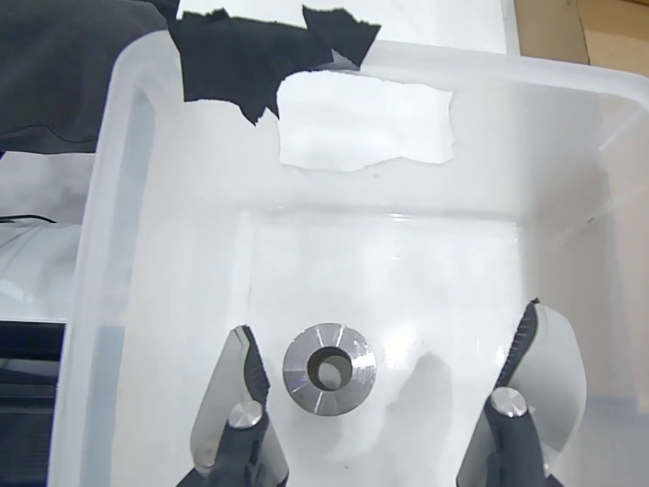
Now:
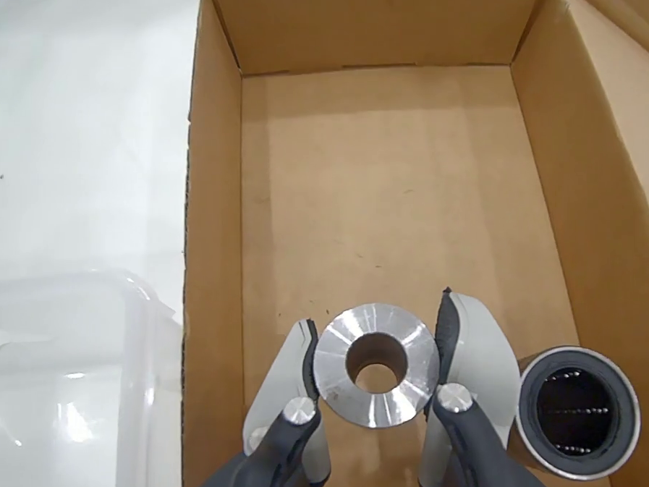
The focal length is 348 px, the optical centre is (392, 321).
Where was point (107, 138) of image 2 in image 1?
[388, 10]
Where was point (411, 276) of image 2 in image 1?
out of view
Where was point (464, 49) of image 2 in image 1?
out of view
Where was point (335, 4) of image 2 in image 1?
out of view
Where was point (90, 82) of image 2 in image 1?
out of view
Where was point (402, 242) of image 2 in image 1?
out of view
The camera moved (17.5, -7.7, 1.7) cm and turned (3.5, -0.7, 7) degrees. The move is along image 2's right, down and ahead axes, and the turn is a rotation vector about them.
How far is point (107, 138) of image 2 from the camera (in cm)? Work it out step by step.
Same point in image 1: (388, 10)
Lens distortion: too large to triangulate
Estimated depth ~ 23.2 cm
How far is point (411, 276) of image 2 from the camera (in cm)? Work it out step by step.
Same point in image 1: out of view, so can't triangulate
Estimated depth ~ 21.5 cm
